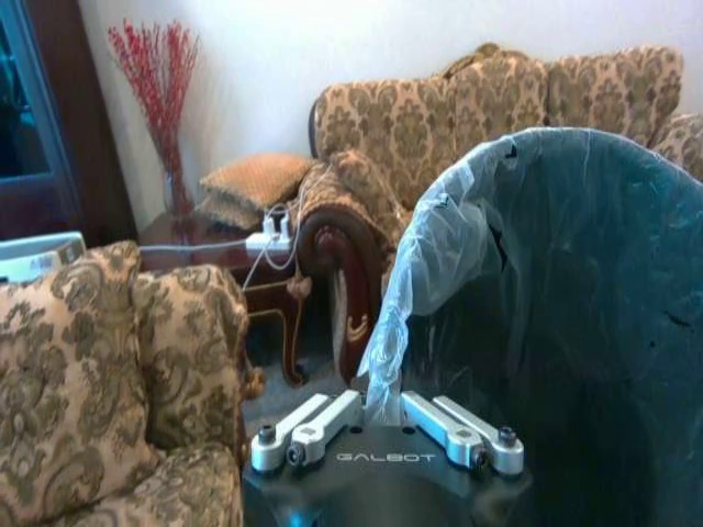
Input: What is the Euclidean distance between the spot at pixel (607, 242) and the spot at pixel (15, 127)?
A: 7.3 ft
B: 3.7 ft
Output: A
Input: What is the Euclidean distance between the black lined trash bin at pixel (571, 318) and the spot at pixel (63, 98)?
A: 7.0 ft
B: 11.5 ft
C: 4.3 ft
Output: A
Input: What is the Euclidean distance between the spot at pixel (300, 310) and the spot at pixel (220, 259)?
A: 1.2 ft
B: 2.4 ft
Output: A
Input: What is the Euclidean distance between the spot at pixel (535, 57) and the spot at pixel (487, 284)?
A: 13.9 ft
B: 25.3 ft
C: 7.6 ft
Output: C
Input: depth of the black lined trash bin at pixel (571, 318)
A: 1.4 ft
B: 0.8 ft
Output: B
